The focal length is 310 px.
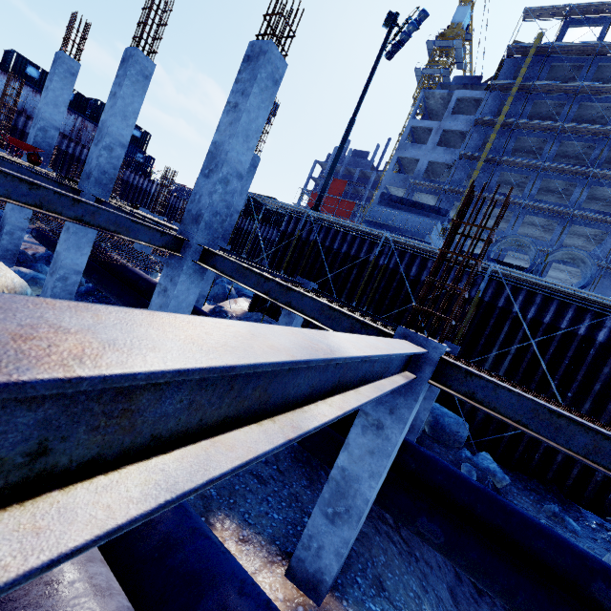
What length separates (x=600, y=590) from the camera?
4512mm

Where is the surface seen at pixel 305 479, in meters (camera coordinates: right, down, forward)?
(-0.01, 3.81, 6.68)

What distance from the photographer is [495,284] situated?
11750mm

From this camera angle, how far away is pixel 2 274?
5.21 m

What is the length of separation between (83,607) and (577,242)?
45.9 m

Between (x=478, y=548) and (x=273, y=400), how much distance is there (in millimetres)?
6058

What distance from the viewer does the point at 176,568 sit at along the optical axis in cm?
238

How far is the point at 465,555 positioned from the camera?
5.07m

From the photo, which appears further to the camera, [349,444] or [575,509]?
[575,509]

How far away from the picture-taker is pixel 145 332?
69 centimetres

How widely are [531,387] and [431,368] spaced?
9.75m

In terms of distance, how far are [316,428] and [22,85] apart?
2068 centimetres

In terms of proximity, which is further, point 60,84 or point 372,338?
point 60,84

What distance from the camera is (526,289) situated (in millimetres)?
11242

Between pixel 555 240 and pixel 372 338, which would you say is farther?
pixel 555 240

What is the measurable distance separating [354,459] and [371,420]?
0.59 meters

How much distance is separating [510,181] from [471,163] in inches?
204

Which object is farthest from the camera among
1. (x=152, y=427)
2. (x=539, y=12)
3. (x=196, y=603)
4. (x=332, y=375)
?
(x=539, y=12)

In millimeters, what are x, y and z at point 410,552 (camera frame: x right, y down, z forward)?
(2253, 5270, 6523)

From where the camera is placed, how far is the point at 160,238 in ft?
19.4

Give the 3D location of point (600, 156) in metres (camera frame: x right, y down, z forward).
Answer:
(27.13, -13.72, 28.05)

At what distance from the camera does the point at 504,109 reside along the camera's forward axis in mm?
31734

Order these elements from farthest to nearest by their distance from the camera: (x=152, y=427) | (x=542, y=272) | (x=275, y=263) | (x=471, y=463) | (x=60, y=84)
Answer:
(x=542, y=272)
(x=275, y=263)
(x=60, y=84)
(x=471, y=463)
(x=152, y=427)
